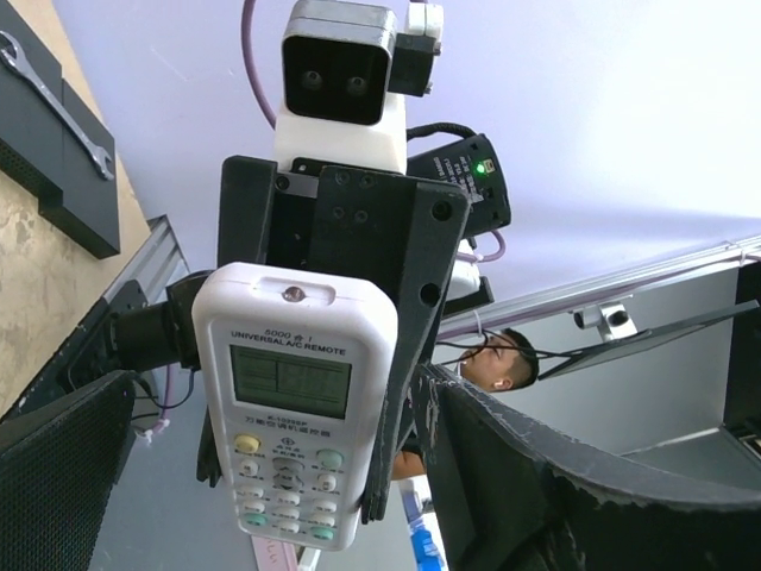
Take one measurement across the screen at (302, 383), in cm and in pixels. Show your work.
Physical size ≈ 2.8 cm
Edge pixels: (233, 372), (347, 391)
Apparent size = √((347 − 233)² + (391 − 372)²) = 116 px
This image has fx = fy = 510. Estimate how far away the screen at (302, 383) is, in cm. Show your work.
Depth = focal length × physical size / apparent size = 510 × 2.8 / 116 = 12.3 cm
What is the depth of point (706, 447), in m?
2.97
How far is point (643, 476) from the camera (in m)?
0.07
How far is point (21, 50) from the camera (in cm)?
44.0
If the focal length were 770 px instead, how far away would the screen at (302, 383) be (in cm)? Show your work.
Depth = focal length × physical size / apparent size = 770 × 2.8 / 116 = 18.6 cm
